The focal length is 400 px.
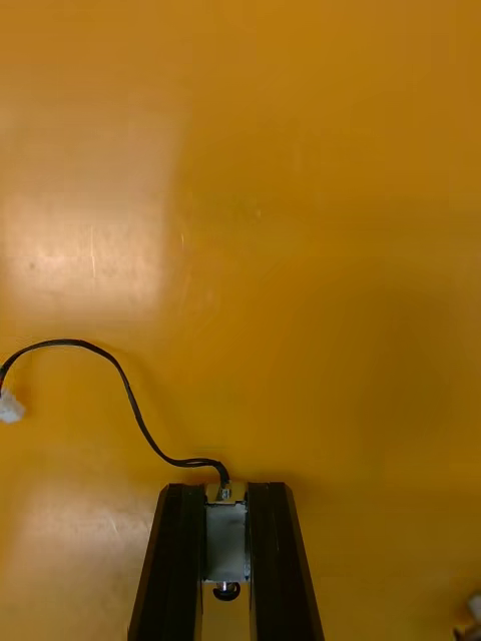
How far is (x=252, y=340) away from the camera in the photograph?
102 millimetres

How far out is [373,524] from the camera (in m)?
0.107

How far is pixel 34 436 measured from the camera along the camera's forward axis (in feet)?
0.353

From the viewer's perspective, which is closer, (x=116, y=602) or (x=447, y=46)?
(x=447, y=46)

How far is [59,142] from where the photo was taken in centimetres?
9.9

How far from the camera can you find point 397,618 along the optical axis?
0.110 m

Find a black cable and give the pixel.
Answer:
(133, 406)

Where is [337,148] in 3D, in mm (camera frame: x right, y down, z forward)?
(26, -40, 96)

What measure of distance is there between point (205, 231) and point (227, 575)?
8.3 cm

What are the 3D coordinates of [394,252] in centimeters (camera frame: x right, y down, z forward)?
(4.1, -1.5, 9.8)

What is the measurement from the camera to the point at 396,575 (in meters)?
0.108

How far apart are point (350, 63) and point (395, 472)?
4.12 inches

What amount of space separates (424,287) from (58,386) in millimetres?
99

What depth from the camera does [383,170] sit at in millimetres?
96

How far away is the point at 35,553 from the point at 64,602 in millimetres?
17

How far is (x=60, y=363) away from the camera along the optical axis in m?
0.105
